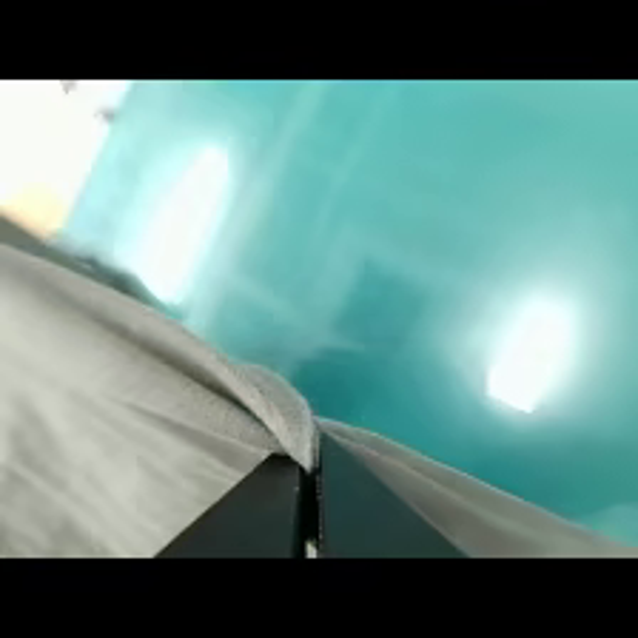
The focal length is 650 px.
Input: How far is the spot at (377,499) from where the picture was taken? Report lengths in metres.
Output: 0.127
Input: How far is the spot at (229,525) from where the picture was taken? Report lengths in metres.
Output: 0.112
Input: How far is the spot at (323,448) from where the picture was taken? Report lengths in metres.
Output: 0.157
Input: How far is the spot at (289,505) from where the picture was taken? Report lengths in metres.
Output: 0.120
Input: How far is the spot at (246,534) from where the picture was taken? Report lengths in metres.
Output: 0.110
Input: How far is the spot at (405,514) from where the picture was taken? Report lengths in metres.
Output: 0.121
